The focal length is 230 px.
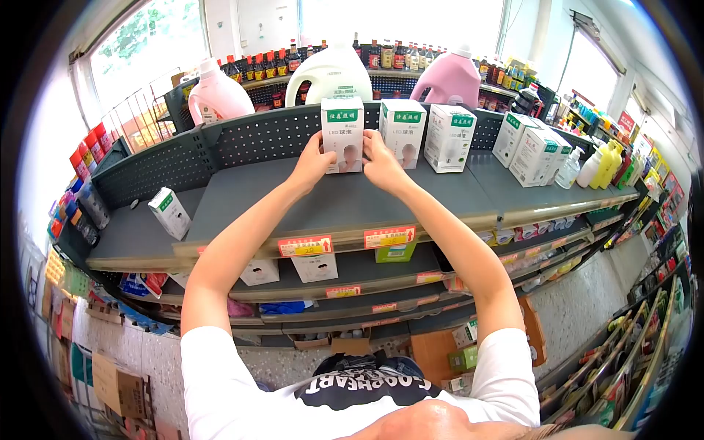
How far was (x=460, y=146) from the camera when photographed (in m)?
0.467

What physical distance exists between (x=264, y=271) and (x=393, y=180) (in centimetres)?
39.7

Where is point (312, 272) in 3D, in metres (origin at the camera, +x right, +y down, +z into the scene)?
(-0.126, 0.124, 0.549)

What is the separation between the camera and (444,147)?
46.5cm

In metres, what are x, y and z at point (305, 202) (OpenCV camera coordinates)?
(-0.122, -0.046, 0.472)

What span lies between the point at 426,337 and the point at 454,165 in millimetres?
881

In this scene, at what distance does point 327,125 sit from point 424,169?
27.3 cm

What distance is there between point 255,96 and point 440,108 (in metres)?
1.688

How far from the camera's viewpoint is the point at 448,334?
1041mm

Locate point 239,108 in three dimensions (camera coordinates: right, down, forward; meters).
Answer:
(-0.338, -0.316, 0.496)

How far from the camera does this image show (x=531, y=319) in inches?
25.54

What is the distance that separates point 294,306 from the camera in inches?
30.16

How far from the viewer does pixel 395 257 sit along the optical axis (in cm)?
62.3

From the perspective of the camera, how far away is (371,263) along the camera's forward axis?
643 millimetres

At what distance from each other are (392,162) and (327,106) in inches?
6.54

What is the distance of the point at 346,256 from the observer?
2.029ft

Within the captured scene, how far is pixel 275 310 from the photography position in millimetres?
759
